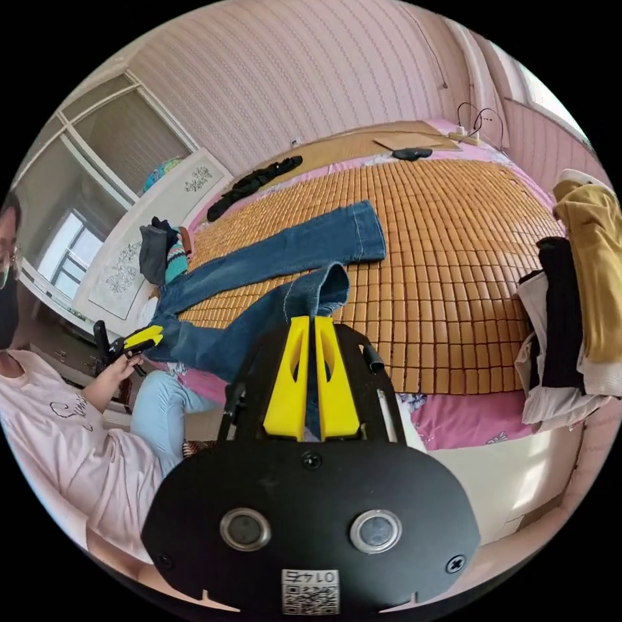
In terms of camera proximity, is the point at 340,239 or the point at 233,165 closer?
the point at 340,239

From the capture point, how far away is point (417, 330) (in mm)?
267

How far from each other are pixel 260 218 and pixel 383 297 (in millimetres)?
640

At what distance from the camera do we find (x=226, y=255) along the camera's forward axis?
2.185 ft

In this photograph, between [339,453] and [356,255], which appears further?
[356,255]

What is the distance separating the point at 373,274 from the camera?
13.81 inches

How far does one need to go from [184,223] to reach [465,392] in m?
1.890

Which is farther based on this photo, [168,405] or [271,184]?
[271,184]

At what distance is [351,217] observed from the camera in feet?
1.494

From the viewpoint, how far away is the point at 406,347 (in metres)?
0.265

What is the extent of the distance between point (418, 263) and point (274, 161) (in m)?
1.615

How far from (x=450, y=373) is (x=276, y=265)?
0.466 metres

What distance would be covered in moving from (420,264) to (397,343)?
0.167 meters

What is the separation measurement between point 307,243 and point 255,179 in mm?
892

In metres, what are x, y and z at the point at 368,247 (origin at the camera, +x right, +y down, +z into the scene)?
(0.126, -0.142, 0.384)

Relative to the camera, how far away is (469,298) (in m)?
0.245

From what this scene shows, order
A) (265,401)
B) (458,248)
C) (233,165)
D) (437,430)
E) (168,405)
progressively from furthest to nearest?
(233,165), (168,405), (458,248), (437,430), (265,401)

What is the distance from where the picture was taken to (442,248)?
0.309 metres

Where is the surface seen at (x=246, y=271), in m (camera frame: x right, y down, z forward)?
(-0.200, -0.124, 0.547)

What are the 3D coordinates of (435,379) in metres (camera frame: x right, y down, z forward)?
(0.186, 0.100, 0.223)

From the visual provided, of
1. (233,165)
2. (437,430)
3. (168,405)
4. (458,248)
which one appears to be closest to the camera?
(437,430)

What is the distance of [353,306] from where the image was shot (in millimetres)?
339

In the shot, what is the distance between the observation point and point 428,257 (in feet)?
1.029
